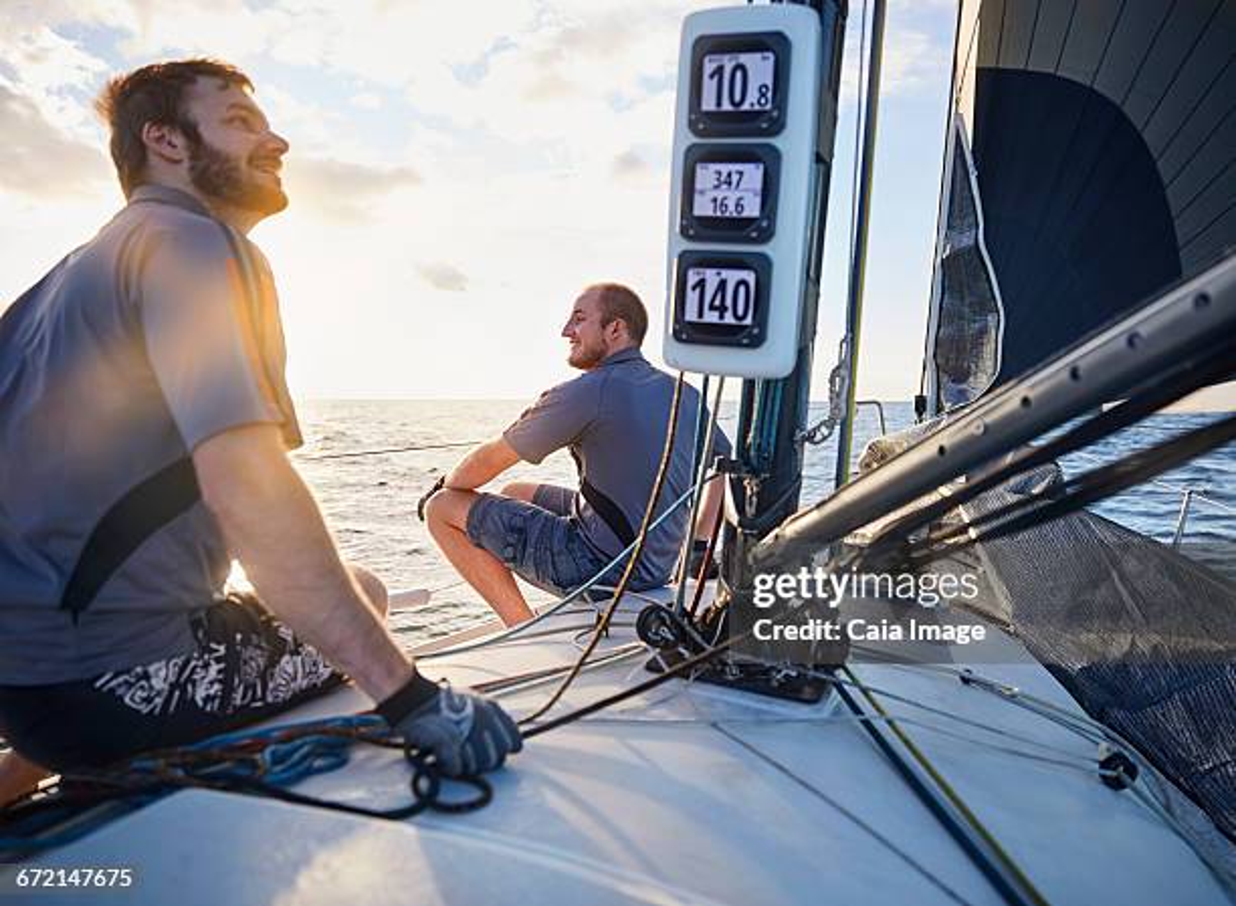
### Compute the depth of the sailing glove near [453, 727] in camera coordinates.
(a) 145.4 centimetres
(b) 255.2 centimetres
(a) 145.4 centimetres

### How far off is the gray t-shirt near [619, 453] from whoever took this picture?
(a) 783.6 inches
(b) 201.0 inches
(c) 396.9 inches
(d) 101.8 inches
(d) 101.8 inches

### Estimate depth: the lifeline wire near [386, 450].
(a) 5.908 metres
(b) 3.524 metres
(b) 3.524 metres

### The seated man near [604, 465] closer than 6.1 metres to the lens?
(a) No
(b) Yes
(b) Yes

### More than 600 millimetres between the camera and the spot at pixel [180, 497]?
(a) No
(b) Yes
(b) Yes

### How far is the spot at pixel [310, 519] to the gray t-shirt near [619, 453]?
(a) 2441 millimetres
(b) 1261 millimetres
(b) 1261 millimetres

